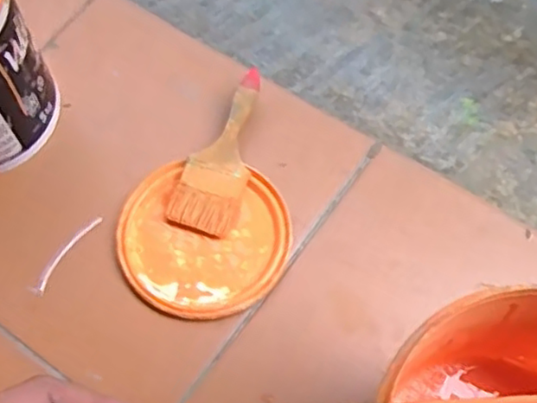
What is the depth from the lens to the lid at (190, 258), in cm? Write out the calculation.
Opposite edges: (114, 240), (292, 240)
Real size parallel to the image plane ≈ 18.0 cm
Size in pixels = 292 − 114 = 178 px
Focal length ≈ 640 px
Distance from the camera = focal length × real size / size in pixels = 640 × 18.0 / 178 = 64.7 cm
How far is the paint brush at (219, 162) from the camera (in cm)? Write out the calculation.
Opposite edges: (254, 68), (194, 232)
Real size parallel to the image plane ≈ 18.3 cm
Size in pixels = √((254 − 194)² + (232 − 68)²) = 175 px
Distance from the camera = focal length × real size / size in pixels = 640 × 18.3 / 175 = 66.9 cm
